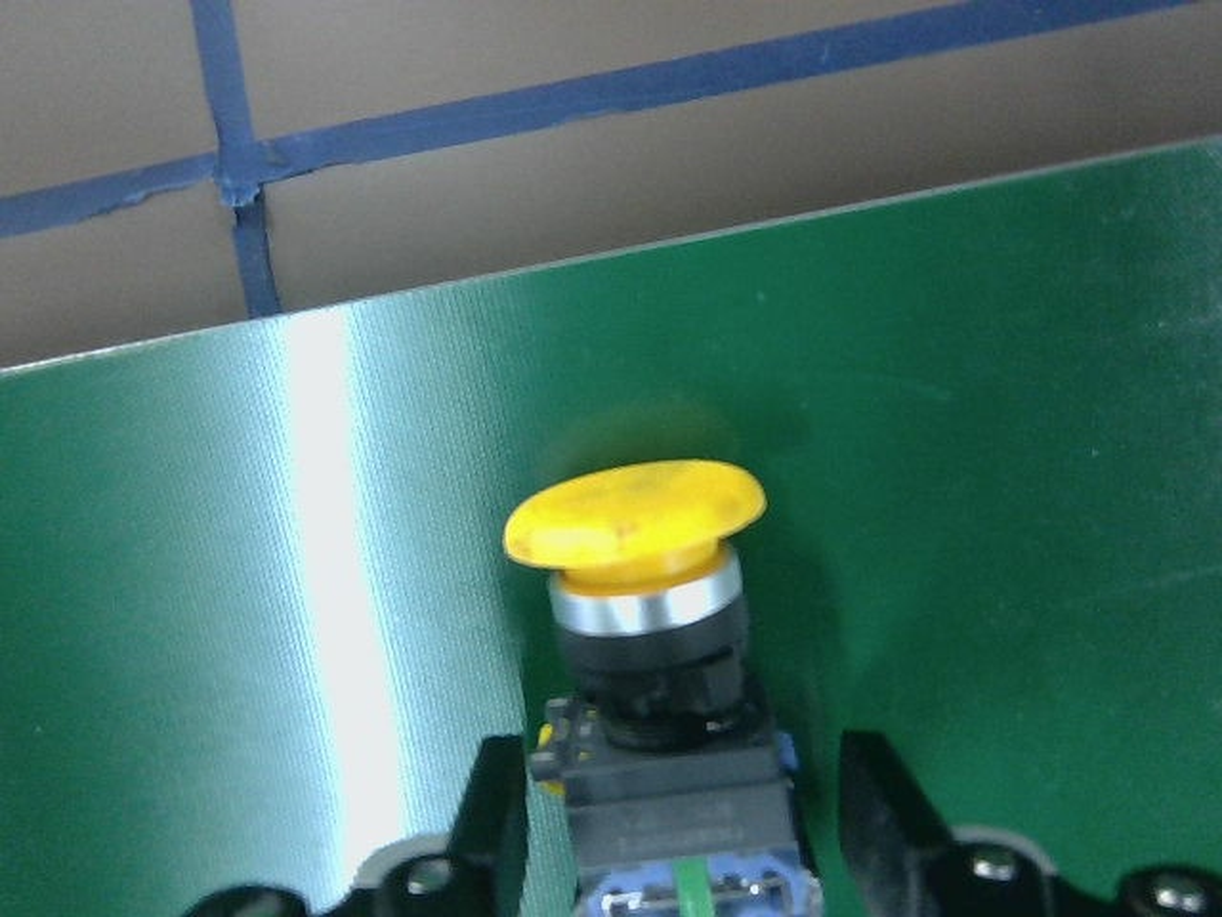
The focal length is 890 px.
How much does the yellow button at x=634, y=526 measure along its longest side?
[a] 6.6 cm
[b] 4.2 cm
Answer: b
